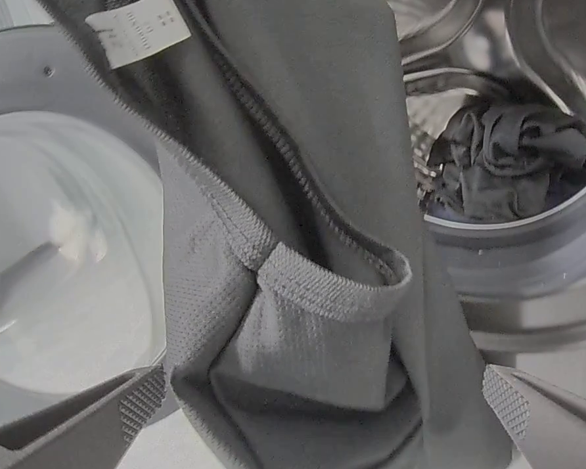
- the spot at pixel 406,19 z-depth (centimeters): 42.8
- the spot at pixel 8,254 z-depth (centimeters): 29.1
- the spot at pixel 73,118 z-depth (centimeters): 27.6
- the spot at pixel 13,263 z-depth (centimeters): 29.6
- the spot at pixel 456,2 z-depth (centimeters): 36.6
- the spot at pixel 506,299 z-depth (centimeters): 26.6
